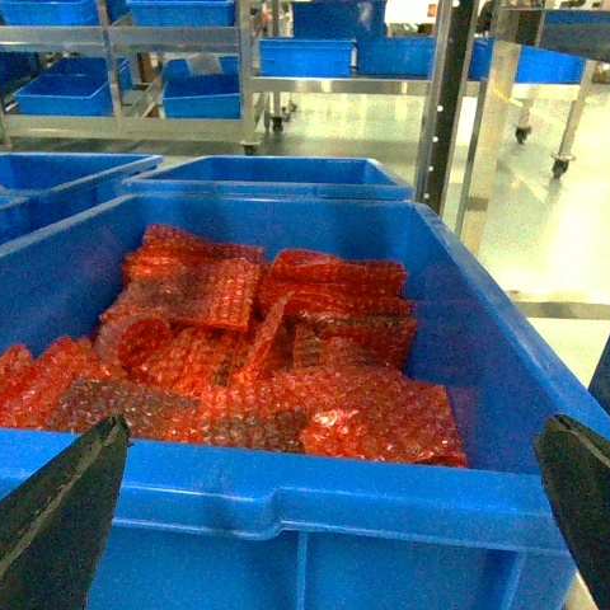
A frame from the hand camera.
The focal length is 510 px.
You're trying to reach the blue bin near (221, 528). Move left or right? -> left
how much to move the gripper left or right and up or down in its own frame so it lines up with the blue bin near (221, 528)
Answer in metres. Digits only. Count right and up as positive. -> [-0.027, -0.056]
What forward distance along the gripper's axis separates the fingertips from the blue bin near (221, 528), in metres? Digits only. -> 0.020
